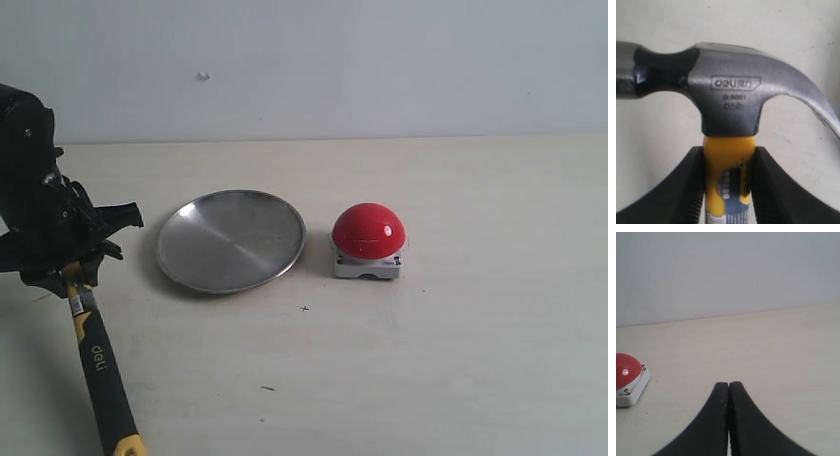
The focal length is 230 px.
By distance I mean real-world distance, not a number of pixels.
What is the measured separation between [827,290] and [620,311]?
588 mm

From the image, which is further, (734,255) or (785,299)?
(785,299)

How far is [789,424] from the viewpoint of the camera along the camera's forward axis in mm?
331

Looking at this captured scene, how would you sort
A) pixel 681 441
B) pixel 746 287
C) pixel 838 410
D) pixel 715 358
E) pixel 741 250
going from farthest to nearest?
pixel 746 287 > pixel 741 250 > pixel 715 358 > pixel 838 410 > pixel 681 441

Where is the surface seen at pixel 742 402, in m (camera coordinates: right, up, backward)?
(0.006, -0.024, -0.094)

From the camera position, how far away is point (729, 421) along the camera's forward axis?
103 mm

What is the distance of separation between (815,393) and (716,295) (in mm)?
379

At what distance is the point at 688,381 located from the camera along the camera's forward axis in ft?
1.44

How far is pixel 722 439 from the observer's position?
70mm

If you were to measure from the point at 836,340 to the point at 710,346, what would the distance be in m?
0.28

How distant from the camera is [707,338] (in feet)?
1.87

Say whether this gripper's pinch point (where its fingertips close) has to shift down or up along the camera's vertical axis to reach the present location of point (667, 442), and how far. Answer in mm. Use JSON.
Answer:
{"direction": "down", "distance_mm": 109}

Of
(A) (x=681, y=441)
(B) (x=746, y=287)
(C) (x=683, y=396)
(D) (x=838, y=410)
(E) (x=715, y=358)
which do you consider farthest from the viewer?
(B) (x=746, y=287)

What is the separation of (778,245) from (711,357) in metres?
0.32

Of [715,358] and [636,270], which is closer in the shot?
[715,358]

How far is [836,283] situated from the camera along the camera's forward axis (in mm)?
626

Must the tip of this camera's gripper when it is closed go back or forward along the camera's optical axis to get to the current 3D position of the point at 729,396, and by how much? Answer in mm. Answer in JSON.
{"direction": "back", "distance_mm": 22}

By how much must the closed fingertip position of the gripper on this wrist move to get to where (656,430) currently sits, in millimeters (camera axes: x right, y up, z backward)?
(-107, -100, -230)

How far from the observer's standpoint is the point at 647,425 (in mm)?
362

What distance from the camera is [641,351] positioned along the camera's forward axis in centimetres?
55.4

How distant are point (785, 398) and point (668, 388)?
0.21 m

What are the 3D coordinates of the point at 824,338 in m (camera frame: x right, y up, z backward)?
(0.213, 0.012, -0.511)

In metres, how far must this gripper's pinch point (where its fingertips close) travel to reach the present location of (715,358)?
0.37

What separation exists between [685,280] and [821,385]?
42.0 cm

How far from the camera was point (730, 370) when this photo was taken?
0.45 meters

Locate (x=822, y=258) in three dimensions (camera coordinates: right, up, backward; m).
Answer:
(0.242, 0.217, -0.585)

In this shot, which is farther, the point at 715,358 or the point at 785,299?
the point at 785,299
